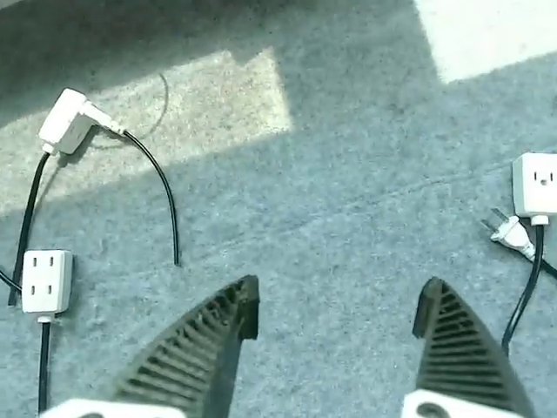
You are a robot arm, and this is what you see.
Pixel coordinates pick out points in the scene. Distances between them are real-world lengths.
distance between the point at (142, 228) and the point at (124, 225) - 1.5 centimetres
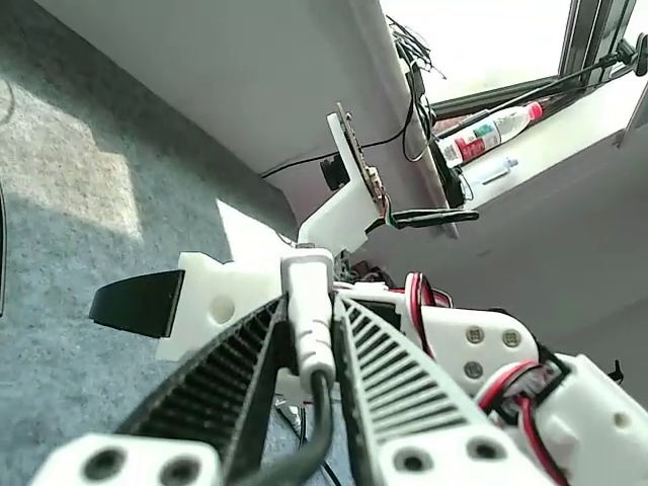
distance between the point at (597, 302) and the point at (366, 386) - 153.8 centimetres
